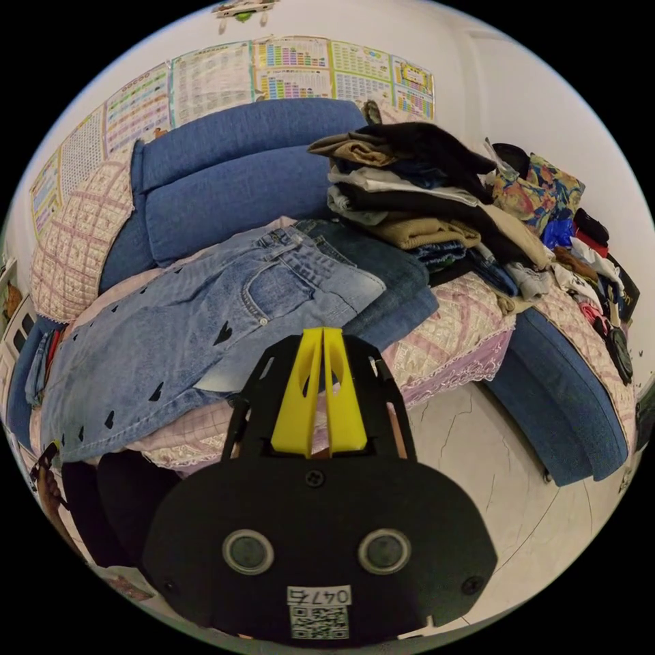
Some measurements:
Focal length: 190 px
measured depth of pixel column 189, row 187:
24.1 inches
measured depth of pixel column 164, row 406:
10.1 inches
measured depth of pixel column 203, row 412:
12.1 inches
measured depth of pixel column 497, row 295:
21.8 inches
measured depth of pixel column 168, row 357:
13.9 inches
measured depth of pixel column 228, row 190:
27.0 inches
